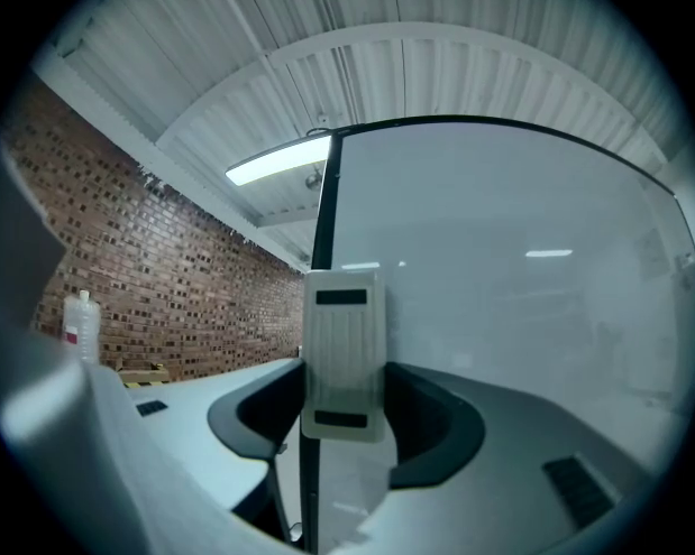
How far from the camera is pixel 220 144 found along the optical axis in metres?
1.16

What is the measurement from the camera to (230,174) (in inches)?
43.51

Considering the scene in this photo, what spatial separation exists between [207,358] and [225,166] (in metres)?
2.18

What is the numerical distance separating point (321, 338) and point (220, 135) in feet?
6.75

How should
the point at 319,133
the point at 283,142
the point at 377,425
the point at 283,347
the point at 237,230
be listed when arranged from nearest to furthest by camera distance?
the point at 377,425, the point at 319,133, the point at 283,142, the point at 237,230, the point at 283,347

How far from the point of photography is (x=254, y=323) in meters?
2.30

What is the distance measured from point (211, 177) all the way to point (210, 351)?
2087 millimetres

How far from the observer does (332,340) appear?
0.10m

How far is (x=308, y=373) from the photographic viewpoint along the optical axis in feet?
0.30

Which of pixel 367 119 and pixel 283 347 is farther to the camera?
pixel 283 347

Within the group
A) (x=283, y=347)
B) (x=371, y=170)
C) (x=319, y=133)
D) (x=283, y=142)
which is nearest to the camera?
(x=371, y=170)

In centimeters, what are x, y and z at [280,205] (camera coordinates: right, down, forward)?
(-96.2, -102.6, 220.8)

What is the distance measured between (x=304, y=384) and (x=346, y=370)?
26mm

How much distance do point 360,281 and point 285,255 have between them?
3.38 meters

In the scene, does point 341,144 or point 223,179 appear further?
point 223,179

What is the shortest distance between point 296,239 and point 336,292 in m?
3.40

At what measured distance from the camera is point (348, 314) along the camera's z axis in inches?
3.88

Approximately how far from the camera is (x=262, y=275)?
8.296ft

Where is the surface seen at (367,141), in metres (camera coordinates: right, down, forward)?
(0.027, -0.178, 0.185)

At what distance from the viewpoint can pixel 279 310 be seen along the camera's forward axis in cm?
293.8

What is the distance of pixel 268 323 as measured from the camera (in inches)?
103.78

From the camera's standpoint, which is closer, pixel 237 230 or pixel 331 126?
pixel 331 126

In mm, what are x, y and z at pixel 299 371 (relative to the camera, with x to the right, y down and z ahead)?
(-27, 54, 88)
